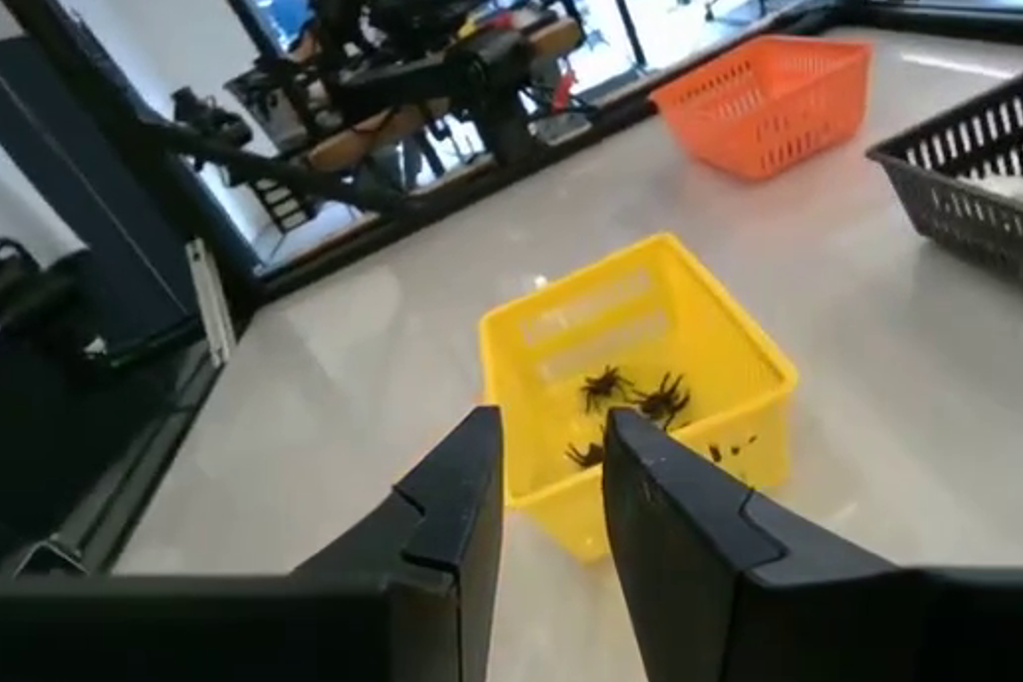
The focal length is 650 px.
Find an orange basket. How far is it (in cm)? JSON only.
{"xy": [770, 102], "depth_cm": 42.8}
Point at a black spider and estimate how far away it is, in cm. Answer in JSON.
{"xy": [673, 401], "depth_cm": 31.1}
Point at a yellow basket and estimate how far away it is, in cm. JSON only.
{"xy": [641, 316], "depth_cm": 35.4}
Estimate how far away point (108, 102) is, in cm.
69.1
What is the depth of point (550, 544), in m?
0.275
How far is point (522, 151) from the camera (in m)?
0.748
